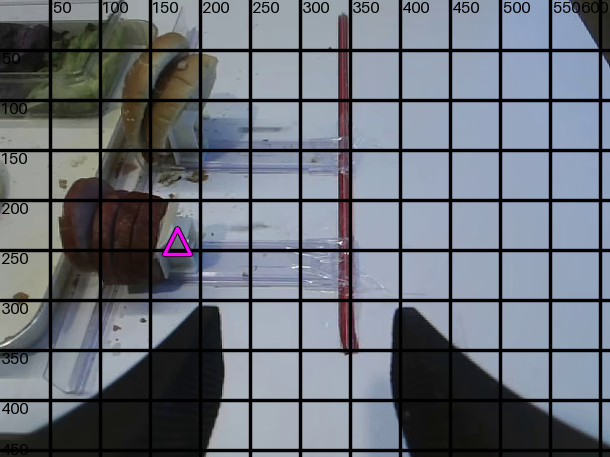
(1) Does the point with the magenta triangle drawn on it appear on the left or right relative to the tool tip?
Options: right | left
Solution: left
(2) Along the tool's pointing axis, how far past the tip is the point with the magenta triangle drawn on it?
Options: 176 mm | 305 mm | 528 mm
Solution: 176 mm
